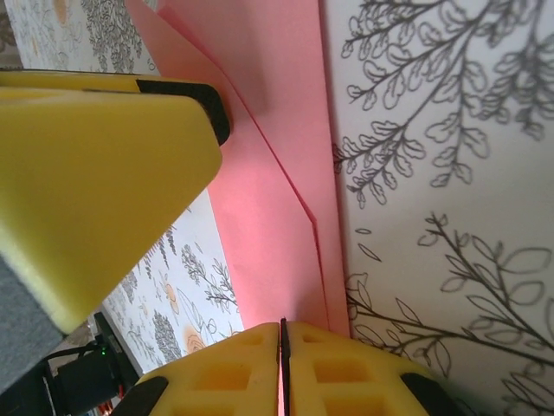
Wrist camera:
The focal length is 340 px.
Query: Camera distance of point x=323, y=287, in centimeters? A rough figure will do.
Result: 8
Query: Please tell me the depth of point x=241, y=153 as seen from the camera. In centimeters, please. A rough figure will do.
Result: 9
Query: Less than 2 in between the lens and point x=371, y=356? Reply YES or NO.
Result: NO
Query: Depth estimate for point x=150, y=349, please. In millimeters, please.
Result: 276
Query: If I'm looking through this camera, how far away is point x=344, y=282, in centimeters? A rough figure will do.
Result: 8
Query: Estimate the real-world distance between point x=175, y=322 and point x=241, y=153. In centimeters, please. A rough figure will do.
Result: 14
